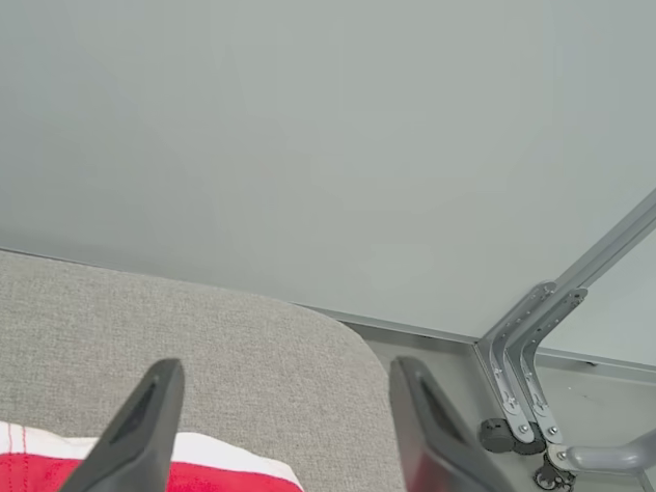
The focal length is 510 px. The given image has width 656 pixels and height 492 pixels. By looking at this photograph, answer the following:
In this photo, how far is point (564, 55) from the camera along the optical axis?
577 millimetres

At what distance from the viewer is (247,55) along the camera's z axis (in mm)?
515

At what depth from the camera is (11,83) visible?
48.5 cm

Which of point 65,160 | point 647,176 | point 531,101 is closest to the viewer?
point 65,160

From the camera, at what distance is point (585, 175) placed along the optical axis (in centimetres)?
68.5

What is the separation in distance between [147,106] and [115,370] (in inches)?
13.80

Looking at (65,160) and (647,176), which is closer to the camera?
(65,160)

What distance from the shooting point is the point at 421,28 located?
53.2cm

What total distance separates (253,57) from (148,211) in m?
0.215

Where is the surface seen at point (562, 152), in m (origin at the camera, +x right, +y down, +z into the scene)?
(0.274, -0.108, 0.655)

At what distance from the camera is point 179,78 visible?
51.6cm

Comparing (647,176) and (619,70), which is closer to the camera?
(619,70)

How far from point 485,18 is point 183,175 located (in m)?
0.343

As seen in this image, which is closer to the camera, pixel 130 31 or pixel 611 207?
pixel 130 31

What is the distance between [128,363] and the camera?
25.8 cm

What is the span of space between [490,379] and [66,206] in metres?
0.718

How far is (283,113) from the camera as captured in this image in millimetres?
560

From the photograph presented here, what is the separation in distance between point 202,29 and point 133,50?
0.068 metres

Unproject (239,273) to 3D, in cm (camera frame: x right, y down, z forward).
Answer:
(-12.2, 3.8, 69.6)

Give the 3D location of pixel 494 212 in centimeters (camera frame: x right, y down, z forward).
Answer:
(21.4, -4.1, 70.2)

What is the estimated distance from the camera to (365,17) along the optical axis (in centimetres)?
51.5

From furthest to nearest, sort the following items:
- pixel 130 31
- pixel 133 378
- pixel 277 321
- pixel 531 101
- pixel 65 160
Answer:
pixel 531 101, pixel 65 160, pixel 130 31, pixel 277 321, pixel 133 378

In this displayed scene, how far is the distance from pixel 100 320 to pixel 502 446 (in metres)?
0.737
